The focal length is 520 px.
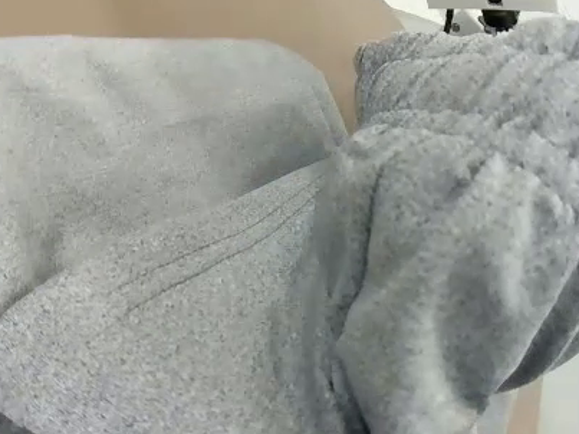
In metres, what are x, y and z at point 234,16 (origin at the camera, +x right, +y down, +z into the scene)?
(-0.033, -0.124, 0.304)

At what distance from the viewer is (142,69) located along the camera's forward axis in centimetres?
21.5

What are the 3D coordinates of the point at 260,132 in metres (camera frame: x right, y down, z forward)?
(-0.015, -0.043, 0.266)

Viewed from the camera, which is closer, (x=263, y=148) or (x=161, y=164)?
(x=161, y=164)

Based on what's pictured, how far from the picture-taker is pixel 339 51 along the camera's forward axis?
42.7 centimetres

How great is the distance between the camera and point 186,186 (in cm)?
21.0

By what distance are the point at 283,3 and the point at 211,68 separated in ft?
0.485

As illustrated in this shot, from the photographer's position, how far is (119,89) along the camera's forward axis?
0.658ft

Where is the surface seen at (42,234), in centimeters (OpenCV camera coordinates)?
(-7.6, 0.5, 14.7)

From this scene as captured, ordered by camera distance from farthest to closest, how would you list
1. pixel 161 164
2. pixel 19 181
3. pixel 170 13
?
pixel 170 13 > pixel 161 164 > pixel 19 181

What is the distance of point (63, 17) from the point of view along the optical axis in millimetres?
190

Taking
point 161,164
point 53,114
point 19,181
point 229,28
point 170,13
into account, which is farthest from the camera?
point 229,28

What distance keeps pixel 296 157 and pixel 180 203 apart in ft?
0.307

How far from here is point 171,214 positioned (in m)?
0.199

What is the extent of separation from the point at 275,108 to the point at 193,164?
0.081m

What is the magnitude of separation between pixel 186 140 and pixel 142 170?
33 millimetres

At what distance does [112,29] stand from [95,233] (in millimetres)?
101

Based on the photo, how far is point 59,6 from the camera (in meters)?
0.190

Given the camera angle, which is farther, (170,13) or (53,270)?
(170,13)

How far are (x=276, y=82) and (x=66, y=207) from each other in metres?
0.168

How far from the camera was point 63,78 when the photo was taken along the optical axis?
175mm

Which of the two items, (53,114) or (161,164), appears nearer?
(53,114)

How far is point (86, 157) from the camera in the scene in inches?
6.90
